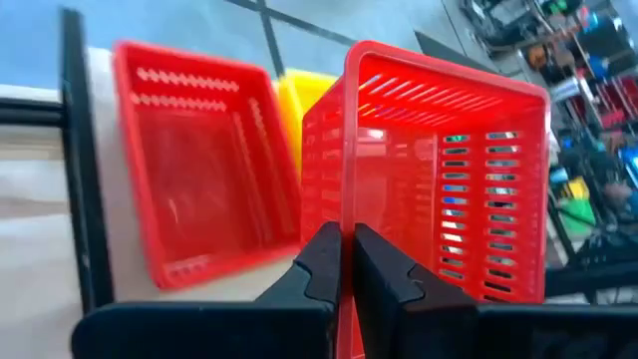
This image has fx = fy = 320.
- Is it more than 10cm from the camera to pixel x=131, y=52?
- Yes.
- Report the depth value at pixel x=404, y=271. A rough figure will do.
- Roughly 7cm.
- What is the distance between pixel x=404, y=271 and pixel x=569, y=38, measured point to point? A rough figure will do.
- Roughly 460cm.
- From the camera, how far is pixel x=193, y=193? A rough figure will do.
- Roughly 26cm.
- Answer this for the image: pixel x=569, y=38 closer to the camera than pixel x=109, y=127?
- No.
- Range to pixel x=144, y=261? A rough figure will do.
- Roughly 22cm.
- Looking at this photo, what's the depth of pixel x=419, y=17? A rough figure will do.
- Roughly 315cm.
